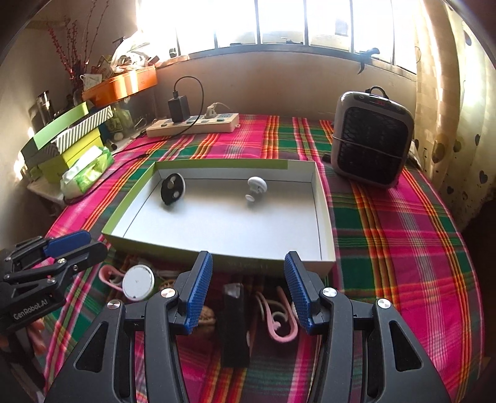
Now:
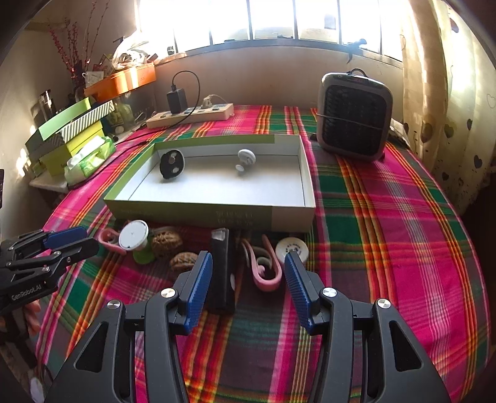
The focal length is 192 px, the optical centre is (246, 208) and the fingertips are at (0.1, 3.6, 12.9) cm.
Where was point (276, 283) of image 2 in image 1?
[291, 340]
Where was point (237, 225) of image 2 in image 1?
[250, 272]
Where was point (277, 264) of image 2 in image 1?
[293, 319]
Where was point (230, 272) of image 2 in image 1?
[246, 329]
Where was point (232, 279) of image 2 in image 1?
[248, 337]
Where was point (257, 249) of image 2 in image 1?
[273, 303]
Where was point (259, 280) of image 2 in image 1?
[274, 337]
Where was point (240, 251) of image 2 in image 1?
[253, 301]
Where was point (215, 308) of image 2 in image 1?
[229, 355]
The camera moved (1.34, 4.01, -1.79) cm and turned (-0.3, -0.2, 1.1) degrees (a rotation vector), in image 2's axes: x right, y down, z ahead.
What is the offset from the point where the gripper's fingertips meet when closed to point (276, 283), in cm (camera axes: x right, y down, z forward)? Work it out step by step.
In image 1: (291, 340)
Lens distortion: too large to triangulate
Depth by eye ≈ 13.1 cm
Right of the camera ≈ 2.2 cm
Down from the camera ≈ 5.5 cm
Offset = (right, down, depth) - fingertips = (2.2, 5.5, 13.1) - (0.1, 3.6, 12.9) = (2.1, 1.9, 0.2) cm
Would closing now pinch that exact spot? no
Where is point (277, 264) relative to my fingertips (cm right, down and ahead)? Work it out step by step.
In image 1: (293, 319)
Lens distortion: too large to triangulate
Depth by eye ≈ 14.0 cm
Right of the camera ≈ 2.4 cm
Down from the camera ≈ 4.3 cm
Offset = (right, down, depth) - fingertips = (2.4, 4.3, 14.0) - (0.1, 3.6, 12.9) = (2.3, 0.7, 1.1) cm
Would closing now pinch that exact spot? maybe
